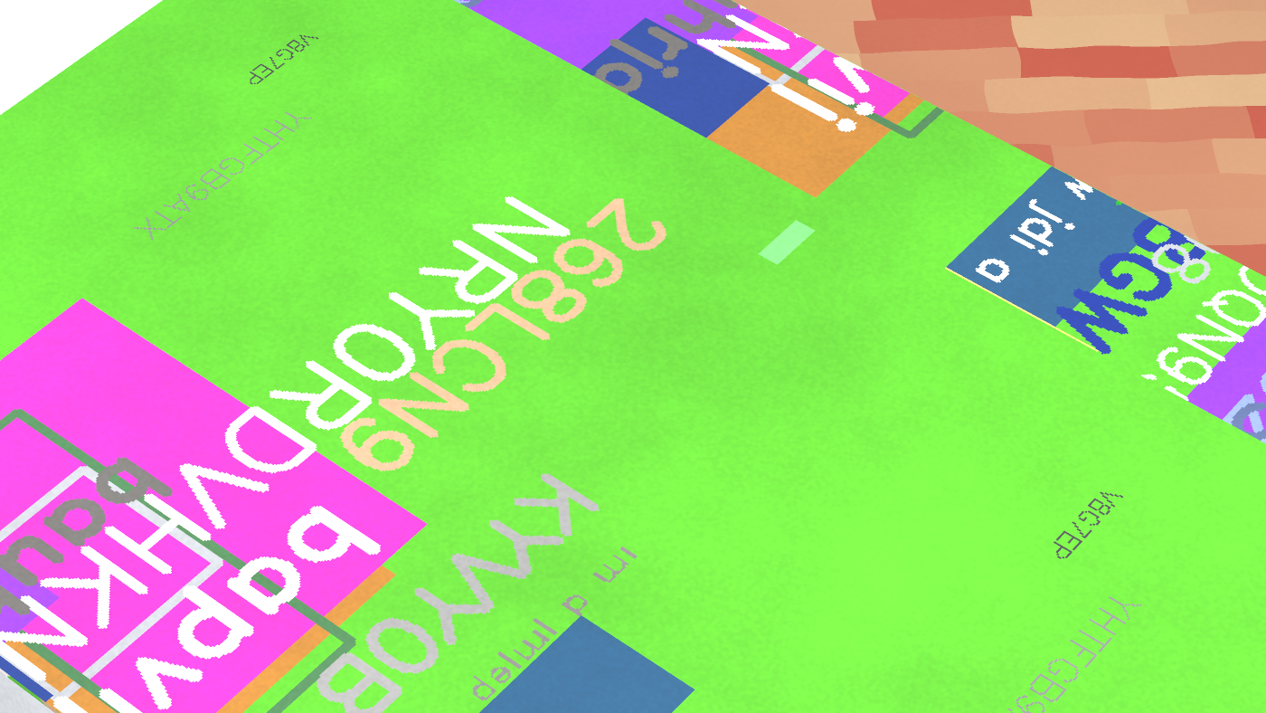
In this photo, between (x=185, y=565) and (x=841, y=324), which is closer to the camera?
(x=185, y=565)

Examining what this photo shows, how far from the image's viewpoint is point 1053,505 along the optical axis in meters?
0.414

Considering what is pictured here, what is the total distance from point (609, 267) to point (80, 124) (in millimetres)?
90

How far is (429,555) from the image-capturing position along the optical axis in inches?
16.11

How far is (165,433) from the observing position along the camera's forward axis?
0.425m

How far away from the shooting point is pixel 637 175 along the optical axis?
1.510 feet

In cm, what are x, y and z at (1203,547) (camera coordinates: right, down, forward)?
(7.9, 2.6, 40.8)

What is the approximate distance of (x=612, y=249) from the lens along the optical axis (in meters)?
0.449

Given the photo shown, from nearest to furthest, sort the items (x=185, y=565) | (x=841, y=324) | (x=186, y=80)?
(x=185, y=565), (x=841, y=324), (x=186, y=80)

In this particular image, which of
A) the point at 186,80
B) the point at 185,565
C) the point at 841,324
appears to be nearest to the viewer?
the point at 185,565

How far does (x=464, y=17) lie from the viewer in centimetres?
48.6

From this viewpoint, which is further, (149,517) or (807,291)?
(807,291)

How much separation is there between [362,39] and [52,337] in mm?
78

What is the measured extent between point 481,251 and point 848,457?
68 mm

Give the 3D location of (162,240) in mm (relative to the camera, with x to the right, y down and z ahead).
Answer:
(-72, -18, 452)

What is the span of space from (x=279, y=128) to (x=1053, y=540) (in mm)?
143

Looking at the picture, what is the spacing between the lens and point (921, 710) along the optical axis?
390mm

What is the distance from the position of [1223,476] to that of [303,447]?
0.428 ft

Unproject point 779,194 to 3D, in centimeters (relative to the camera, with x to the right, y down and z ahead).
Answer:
(2.3, -2.5, 45.7)

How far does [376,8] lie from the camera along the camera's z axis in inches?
19.22

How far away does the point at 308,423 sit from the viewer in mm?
426
